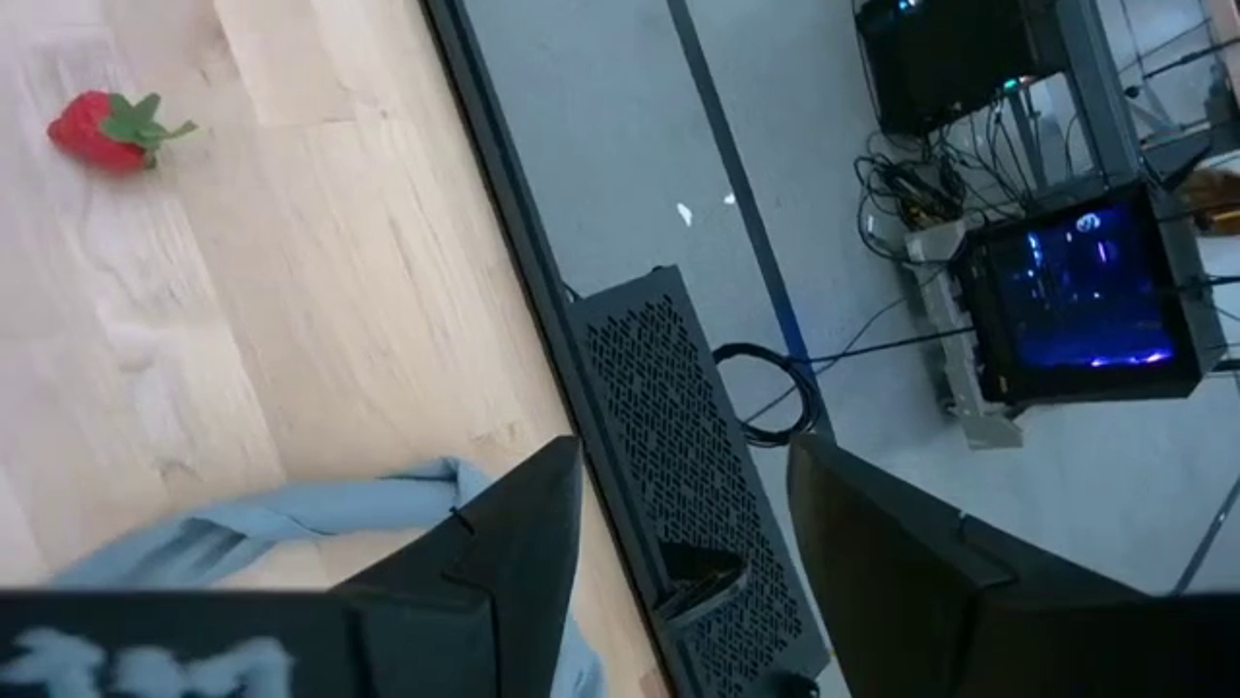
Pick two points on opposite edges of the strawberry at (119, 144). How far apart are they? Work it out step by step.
True size: about 3.5 cm
Endpoints: (118, 173), (123, 96)
Size in pixels = sqrt((123 - 118)^2 + (173 - 96)^2) = 77 px
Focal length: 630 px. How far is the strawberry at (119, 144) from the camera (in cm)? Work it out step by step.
Depth = focal length * true size / size in pixels = 630 * 3.5 / 77 = 28.6 cm
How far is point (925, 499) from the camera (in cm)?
7.8
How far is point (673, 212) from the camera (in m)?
1.62
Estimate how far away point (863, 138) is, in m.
2.13
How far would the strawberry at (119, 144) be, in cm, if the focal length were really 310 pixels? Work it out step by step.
Depth = focal length * true size / size in pixels = 310 * 3.5 / 77 = 14.1 cm
